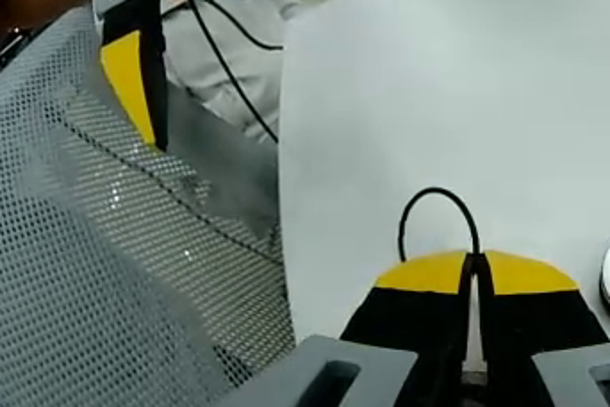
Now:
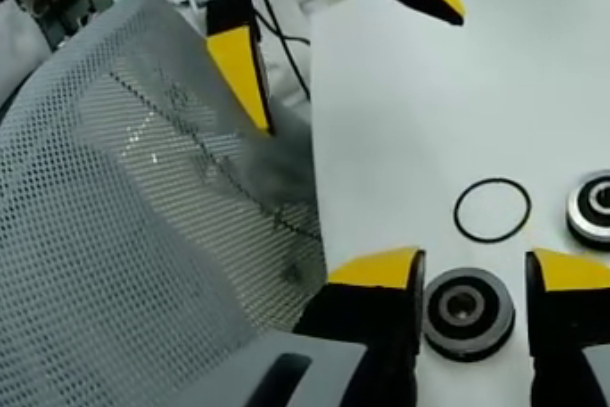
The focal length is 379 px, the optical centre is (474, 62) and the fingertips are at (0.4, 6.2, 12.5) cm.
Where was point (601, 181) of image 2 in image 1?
out of view
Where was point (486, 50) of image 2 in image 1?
[471, 44]
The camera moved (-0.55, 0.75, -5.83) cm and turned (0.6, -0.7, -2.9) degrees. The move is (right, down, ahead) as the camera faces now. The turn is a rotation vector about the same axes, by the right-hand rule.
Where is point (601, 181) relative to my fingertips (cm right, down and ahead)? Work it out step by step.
Match in image 1: out of view, so can't triangulate
Depth: about 17.8 cm
Right of the camera: about 6.5 cm
Down from the camera: about 6.0 cm
From the fingertips = (right, down, depth) - fingertips = (6.5, 6.0, 17.8) - (0.4, 6.2, 12.5) = (6.1, -0.2, 5.3) cm
Between the fingers? no
